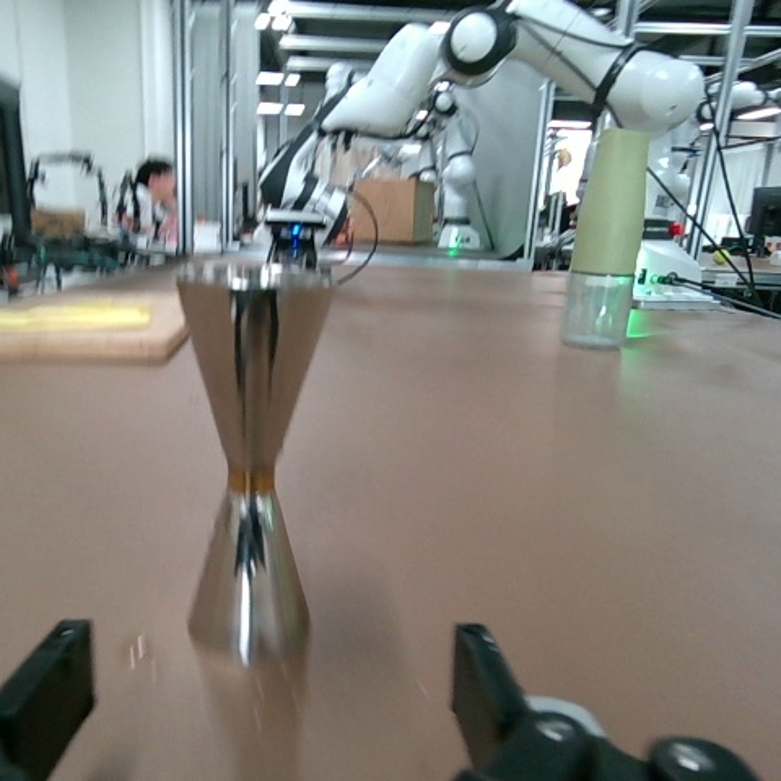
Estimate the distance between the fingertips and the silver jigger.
3.3 inches
